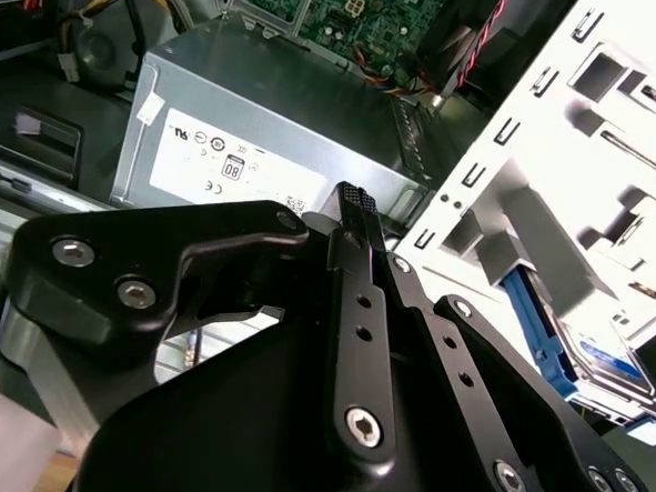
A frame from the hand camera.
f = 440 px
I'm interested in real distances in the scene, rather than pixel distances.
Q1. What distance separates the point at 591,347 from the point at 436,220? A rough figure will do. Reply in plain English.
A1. Around 21 cm.

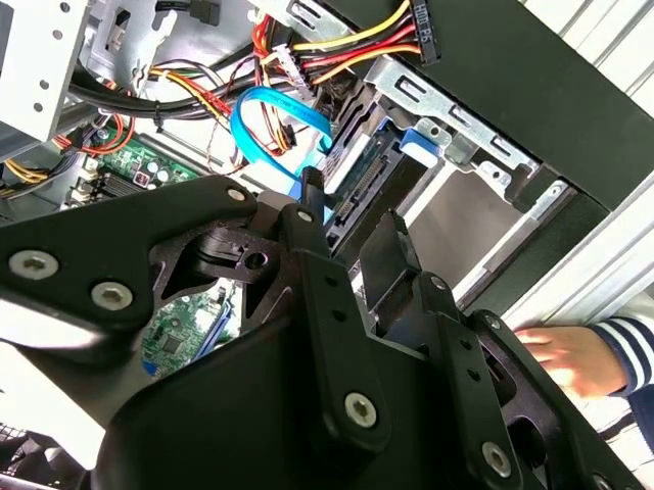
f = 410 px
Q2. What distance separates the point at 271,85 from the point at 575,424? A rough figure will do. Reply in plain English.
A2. Around 21 cm.

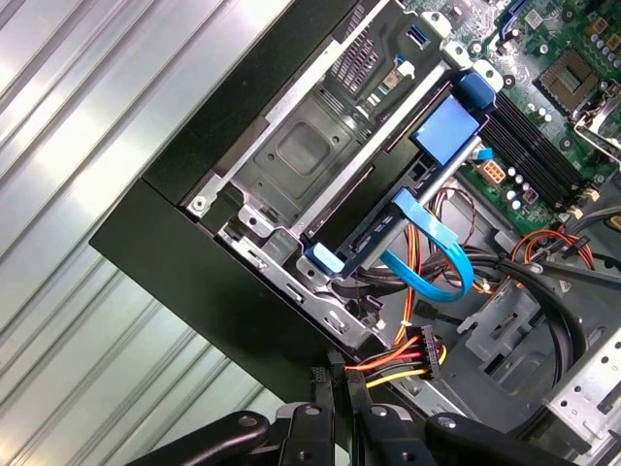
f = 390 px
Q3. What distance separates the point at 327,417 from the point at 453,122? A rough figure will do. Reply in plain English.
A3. Around 14 cm.

